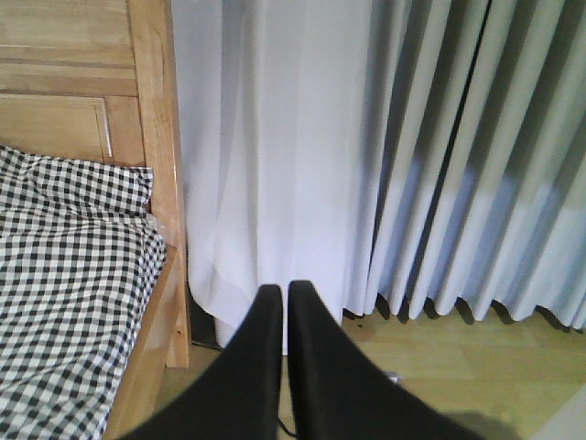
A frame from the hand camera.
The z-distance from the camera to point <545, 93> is 1127 mm.
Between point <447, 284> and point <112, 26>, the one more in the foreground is point <112, 26>.
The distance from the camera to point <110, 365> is 632 mm.
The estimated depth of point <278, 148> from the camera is 1009 mm.
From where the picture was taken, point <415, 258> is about 1352 mm away.
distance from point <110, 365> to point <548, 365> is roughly 1255 mm
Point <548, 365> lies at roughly 1335 mm from the camera.
